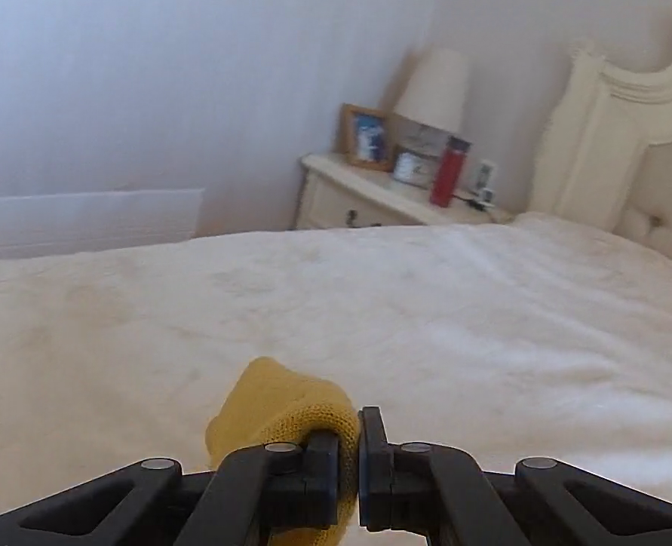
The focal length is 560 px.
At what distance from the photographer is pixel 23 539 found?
2.49 inches

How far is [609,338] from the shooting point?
70.8cm

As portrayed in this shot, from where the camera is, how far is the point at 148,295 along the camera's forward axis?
0.492 meters

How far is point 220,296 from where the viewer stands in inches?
20.82

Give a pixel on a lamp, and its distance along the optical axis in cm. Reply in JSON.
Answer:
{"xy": [432, 90], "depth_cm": 148.4}

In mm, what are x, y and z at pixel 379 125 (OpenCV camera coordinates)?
(126, -430, 1599)

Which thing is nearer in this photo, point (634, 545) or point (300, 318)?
point (634, 545)

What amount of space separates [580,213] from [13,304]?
1321 millimetres

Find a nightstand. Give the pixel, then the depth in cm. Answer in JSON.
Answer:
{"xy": [357, 197], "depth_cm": 143.8}

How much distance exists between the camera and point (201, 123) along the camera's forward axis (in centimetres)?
127.5

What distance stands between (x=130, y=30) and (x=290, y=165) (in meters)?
0.619

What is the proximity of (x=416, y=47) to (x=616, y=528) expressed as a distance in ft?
5.783

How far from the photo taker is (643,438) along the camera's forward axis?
1.656 ft

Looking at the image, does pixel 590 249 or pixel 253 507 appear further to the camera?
pixel 590 249

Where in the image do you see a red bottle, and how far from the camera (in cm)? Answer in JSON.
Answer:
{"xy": [446, 173], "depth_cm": 133.1}

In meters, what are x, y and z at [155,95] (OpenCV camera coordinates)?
(-0.398, -0.393, 1.156)

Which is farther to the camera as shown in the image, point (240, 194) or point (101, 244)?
point (240, 194)

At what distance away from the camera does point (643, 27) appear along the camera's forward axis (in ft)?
3.858

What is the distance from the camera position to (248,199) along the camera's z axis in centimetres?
148.6

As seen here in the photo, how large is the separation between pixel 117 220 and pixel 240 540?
1259 millimetres
